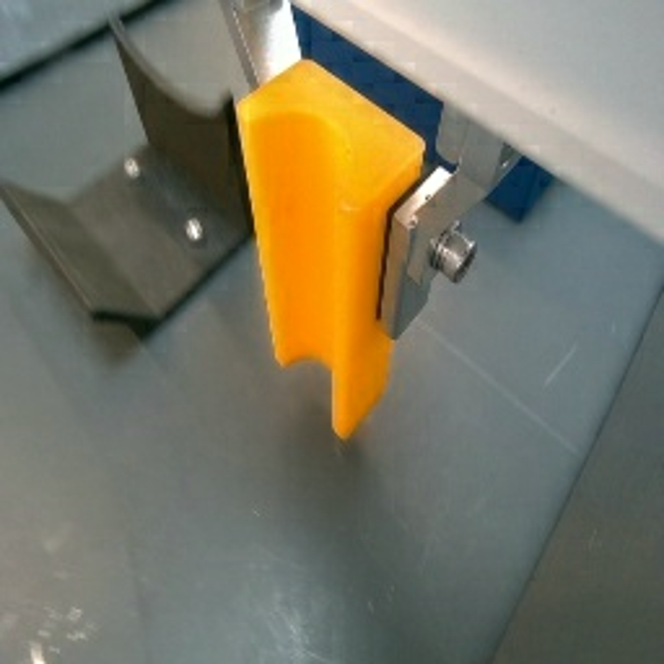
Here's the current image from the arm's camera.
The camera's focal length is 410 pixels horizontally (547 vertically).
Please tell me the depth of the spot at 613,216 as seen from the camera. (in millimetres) 264 millimetres
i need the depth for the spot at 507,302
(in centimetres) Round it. 24 centimetres
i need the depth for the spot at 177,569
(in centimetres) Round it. 18 centimetres
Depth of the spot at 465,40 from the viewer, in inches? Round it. 3 inches
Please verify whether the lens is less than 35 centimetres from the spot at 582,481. Yes
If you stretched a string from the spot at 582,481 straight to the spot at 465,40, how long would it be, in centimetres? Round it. 16 centimetres
